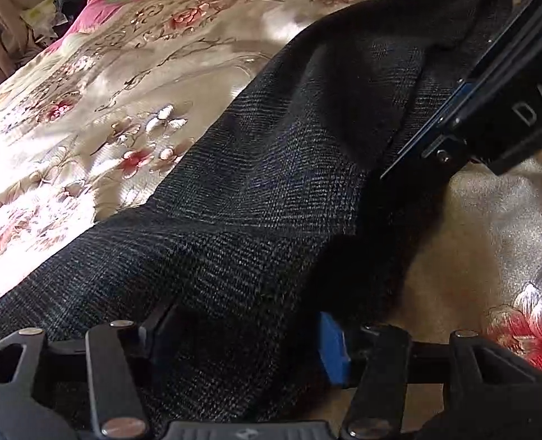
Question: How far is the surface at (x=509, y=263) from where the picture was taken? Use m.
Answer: 0.155 meters

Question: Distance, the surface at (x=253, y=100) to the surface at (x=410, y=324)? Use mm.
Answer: 199 millimeters

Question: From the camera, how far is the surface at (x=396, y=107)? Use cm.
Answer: 24.1 centimeters

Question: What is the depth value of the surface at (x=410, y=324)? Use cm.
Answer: 16.5 centimeters

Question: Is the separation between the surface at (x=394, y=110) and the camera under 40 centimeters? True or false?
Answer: True

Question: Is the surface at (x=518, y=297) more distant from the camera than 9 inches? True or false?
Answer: False

